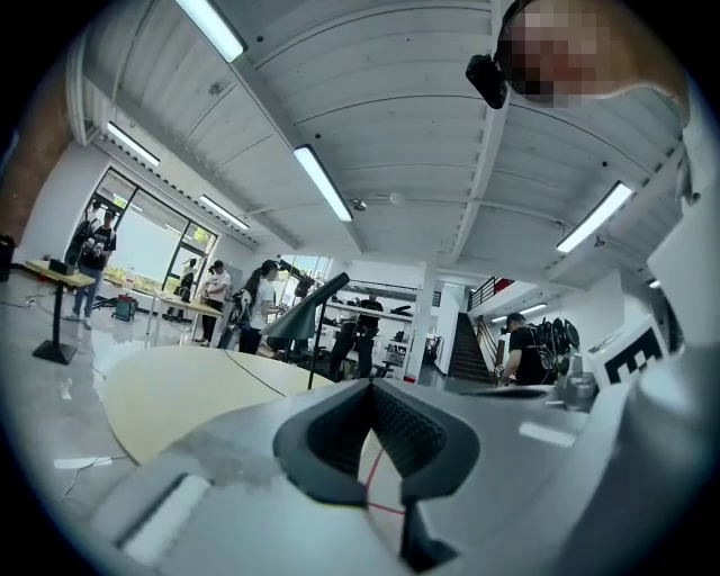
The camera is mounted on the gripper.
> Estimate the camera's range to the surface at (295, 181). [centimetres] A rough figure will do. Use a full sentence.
The surface at (295, 181) has a depth from the camera of 182cm.
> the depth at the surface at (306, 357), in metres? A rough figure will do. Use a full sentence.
In this image, the depth of the surface at (306, 357) is roughly 1.98m.
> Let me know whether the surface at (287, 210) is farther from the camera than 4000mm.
Nope
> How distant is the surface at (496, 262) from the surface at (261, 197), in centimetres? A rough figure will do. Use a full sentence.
The distance from the surface at (261, 197) to the surface at (496, 262) is 389cm.
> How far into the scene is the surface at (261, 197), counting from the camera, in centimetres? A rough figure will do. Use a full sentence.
In this image, the depth of the surface at (261, 197) is roughly 218cm.
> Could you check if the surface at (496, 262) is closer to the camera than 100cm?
Nope
